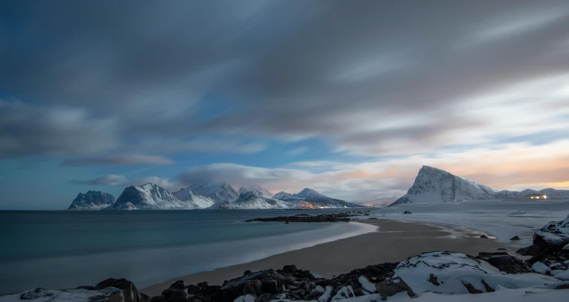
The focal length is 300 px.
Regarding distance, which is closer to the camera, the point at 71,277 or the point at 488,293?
the point at 488,293

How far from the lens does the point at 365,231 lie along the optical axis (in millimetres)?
30047

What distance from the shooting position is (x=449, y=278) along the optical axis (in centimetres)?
524

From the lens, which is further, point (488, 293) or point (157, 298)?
point (157, 298)

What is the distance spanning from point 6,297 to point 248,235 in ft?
94.2

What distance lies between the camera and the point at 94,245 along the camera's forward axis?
28109 millimetres

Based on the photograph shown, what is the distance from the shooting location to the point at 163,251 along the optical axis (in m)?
22.0

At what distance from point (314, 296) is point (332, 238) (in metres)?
19.3

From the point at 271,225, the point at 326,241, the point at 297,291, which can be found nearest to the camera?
the point at 297,291

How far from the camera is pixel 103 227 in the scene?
53781 millimetres

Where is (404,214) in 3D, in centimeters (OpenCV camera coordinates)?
(2601, 1389, 6631)

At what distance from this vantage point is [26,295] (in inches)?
214

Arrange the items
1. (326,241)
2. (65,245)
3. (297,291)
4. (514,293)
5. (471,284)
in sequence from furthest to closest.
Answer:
(65,245) > (326,241) > (297,291) > (471,284) > (514,293)

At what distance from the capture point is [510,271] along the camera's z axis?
21.6 ft

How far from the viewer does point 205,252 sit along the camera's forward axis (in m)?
20.5

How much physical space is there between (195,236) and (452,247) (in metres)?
26.4

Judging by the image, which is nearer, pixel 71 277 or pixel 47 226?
pixel 71 277

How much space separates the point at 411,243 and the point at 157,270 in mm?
13992

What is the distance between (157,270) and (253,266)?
4594 mm

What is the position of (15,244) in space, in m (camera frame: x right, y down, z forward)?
(-26.52, 9.22, 30.02)

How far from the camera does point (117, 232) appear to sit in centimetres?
4300

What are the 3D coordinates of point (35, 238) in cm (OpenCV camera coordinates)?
(-2951, 1035, 3619)

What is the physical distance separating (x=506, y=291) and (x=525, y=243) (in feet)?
48.5
